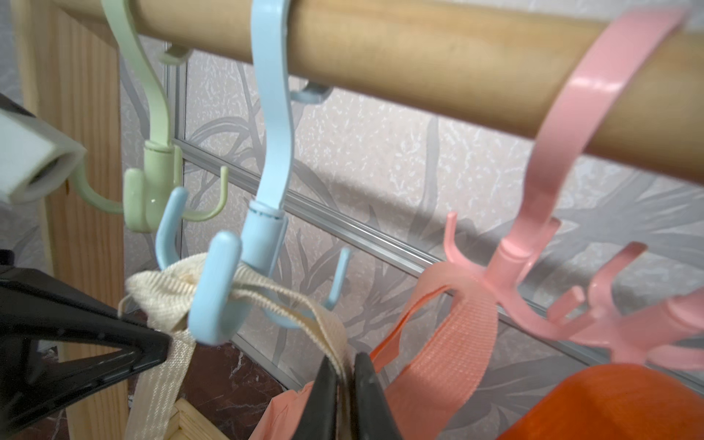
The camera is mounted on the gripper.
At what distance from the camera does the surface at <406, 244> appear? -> About 39.5 cm.
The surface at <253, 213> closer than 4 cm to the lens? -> no
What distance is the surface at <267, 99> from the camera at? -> About 9.4 cm.
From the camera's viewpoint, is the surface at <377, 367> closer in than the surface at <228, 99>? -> yes
